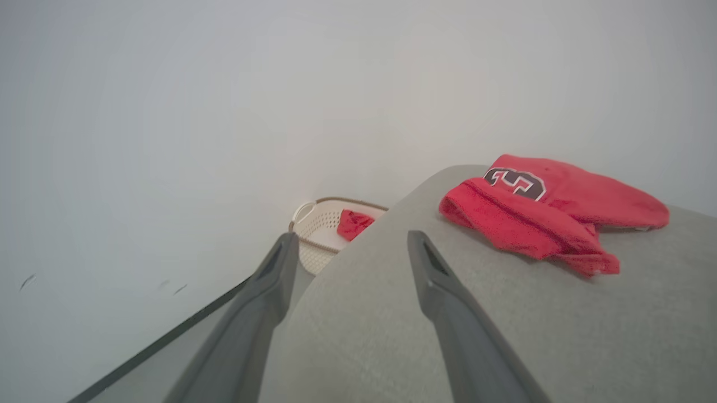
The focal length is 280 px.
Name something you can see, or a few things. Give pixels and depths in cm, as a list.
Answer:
- garment (560, 210): 30.5 cm

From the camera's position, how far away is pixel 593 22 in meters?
0.52

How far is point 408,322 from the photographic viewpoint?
0.27 m

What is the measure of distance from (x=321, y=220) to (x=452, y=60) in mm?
622

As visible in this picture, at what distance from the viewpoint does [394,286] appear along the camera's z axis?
11.78 inches

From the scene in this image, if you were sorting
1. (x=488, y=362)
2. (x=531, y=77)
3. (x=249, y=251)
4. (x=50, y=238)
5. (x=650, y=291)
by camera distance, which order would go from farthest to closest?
(x=249, y=251) → (x=531, y=77) → (x=50, y=238) → (x=650, y=291) → (x=488, y=362)

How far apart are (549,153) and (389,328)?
2.058 feet

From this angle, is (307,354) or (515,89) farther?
(515,89)

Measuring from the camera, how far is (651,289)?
0.842ft

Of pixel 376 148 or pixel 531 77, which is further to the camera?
pixel 376 148

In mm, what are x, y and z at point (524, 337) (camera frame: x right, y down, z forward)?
(150, 129, 240)

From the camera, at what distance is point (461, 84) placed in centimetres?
71.0

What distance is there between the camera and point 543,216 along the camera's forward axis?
0.980ft

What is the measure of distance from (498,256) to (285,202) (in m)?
0.71

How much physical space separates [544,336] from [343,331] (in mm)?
184

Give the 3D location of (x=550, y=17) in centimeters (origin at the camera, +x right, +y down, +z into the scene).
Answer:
(40.5, -37.0, 55.2)

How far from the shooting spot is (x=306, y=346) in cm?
27.9

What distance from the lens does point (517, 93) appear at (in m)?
0.64
